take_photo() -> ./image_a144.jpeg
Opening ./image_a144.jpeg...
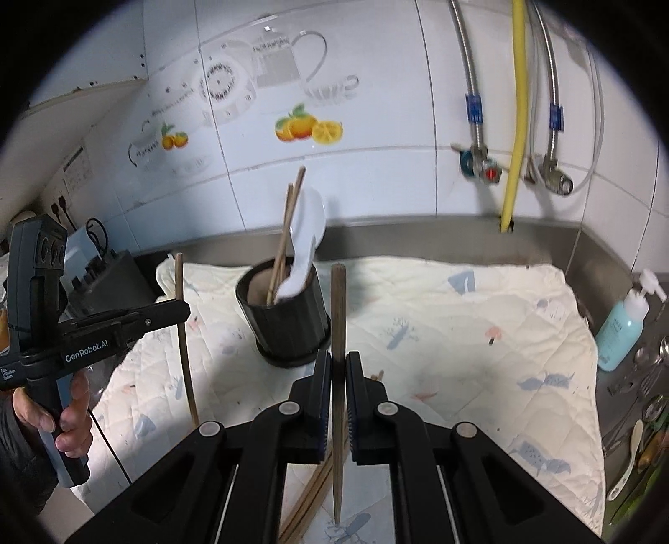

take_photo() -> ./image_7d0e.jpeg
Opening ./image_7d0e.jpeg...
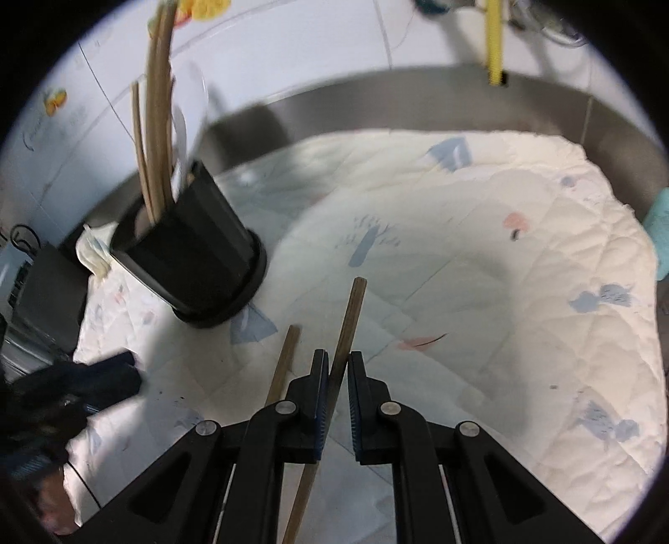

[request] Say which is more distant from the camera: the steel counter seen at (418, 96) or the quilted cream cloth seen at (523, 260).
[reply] The steel counter
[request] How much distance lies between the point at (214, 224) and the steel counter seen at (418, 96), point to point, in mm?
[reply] 235 millimeters
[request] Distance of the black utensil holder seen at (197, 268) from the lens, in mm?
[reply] 167 millimeters
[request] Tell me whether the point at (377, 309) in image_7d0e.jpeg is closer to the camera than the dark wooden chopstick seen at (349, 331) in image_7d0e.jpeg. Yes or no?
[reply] No
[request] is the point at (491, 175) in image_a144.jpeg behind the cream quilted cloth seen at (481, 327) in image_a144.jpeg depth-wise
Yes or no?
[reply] No
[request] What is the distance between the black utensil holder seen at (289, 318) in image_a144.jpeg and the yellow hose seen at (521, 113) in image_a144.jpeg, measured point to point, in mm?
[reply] 416 millimeters
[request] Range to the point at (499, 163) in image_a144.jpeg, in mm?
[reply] 301 millimeters
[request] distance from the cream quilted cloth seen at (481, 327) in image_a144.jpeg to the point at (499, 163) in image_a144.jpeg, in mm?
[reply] 252 millimeters
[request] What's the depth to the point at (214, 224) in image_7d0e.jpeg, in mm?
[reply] 167 millimeters
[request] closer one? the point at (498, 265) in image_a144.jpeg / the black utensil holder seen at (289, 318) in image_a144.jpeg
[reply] The black utensil holder seen at (289, 318) in image_a144.jpeg
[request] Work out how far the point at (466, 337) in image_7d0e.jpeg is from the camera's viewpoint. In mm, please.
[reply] 152 millimeters
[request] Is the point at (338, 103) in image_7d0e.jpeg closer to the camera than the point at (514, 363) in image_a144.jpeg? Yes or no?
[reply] Yes
